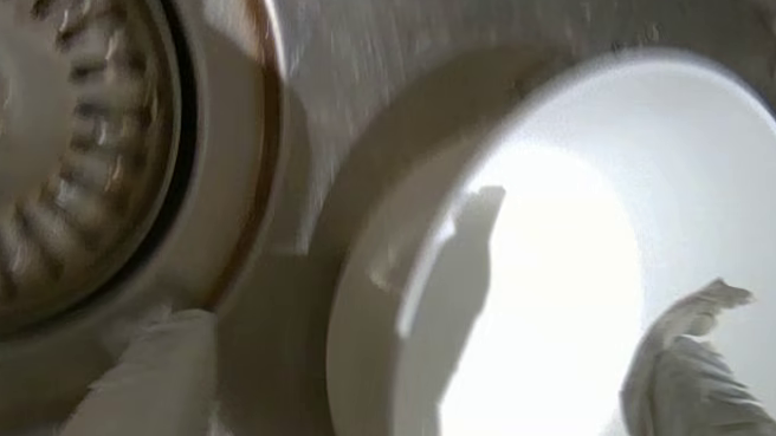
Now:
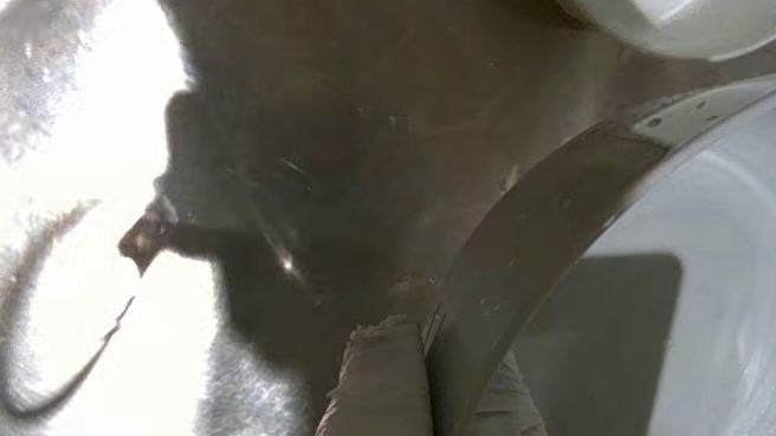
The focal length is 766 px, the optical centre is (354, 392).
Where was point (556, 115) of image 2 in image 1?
out of view
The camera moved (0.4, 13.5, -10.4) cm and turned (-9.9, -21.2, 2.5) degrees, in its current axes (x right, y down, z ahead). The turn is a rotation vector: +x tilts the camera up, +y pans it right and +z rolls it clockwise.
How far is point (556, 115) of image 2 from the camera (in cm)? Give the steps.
In image 1: out of view, so can't triangulate
Depth ≈ 29.5 cm
